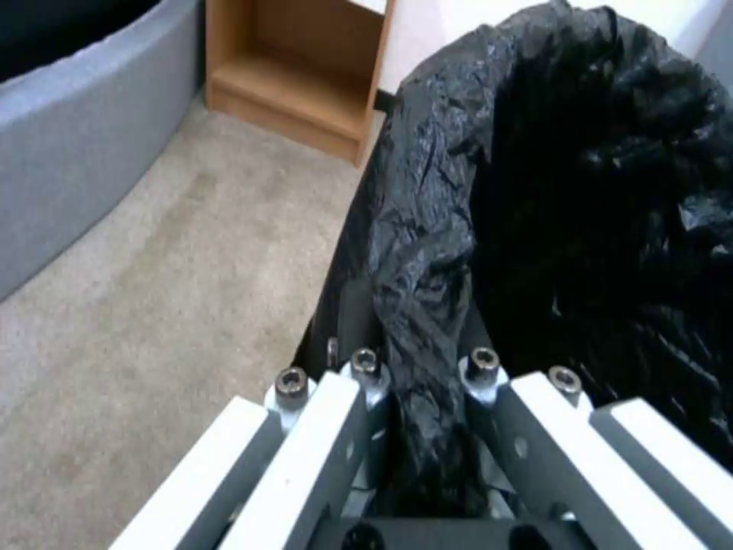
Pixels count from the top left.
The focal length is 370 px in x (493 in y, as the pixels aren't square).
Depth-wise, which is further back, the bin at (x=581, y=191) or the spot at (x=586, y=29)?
the bin at (x=581, y=191)
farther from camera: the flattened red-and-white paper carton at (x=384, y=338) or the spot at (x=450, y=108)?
no flattened red-and-white paper carton in view
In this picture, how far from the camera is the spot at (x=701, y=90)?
16.4 centimetres
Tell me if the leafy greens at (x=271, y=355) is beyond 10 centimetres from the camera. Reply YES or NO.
not found
